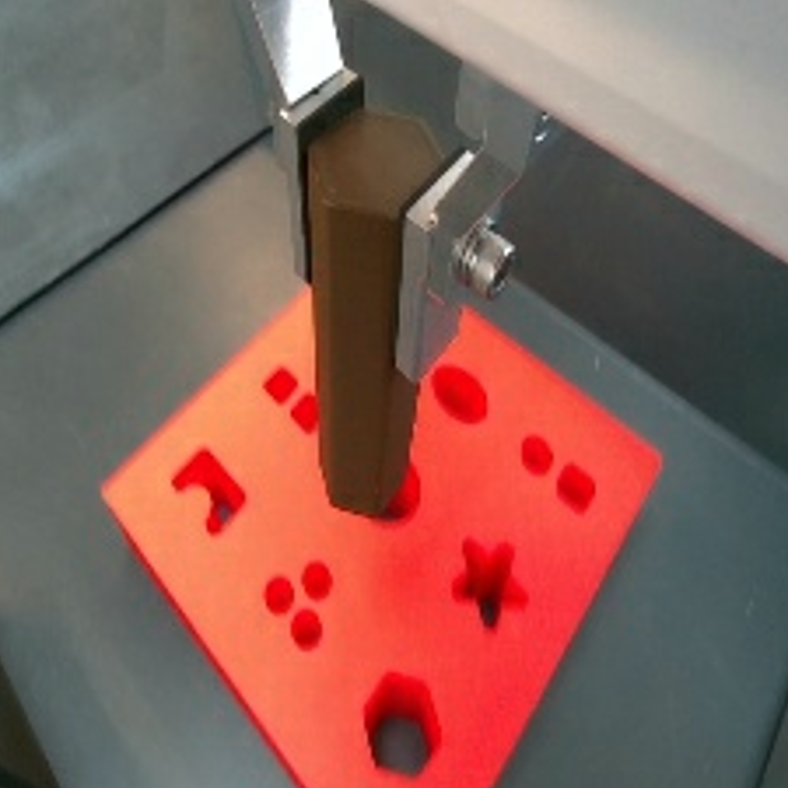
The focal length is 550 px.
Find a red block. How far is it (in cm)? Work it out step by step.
Pixel: (450, 621)
Edges: (247, 701), (566, 382)
Size in pixels = sqrt((566 - 247)^2 + (701 - 382)^2) = 451 px
Actual size: about 22.7 cm
Distance = focal length * actual size / size in pixels = 550 * 22.7 / 451 = 27.7 cm
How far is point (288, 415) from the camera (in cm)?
32.8
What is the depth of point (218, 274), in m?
0.462
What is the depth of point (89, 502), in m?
0.362
